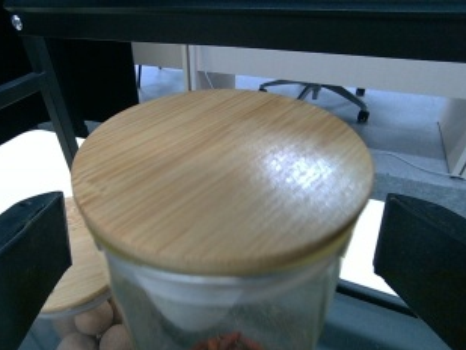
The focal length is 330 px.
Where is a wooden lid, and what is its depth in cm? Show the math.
Location: (222, 175)
Endpoints: (73, 181), (371, 181)
Span in pixels = 371 - 73 = 298 px
True span: about 6.1 cm
Distance = focal length * true span / span in pixels = 330 * 6.1 / 298 = 6.8 cm
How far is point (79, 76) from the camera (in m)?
1.425
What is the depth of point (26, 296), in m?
0.072
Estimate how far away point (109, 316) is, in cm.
14.7
